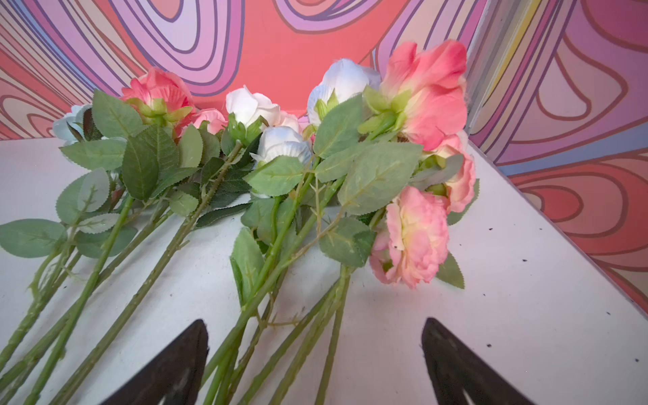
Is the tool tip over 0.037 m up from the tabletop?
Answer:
Yep
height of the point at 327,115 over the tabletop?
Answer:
0.083 m
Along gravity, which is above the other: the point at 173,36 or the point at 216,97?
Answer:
The point at 173,36
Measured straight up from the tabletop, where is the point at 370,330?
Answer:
0.000 m
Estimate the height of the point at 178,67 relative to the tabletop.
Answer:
0.077 m
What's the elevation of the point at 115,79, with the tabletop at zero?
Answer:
0.066 m
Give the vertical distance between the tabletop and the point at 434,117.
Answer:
0.097 m
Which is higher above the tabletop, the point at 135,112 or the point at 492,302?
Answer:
The point at 135,112
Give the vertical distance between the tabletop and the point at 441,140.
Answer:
0.083 m
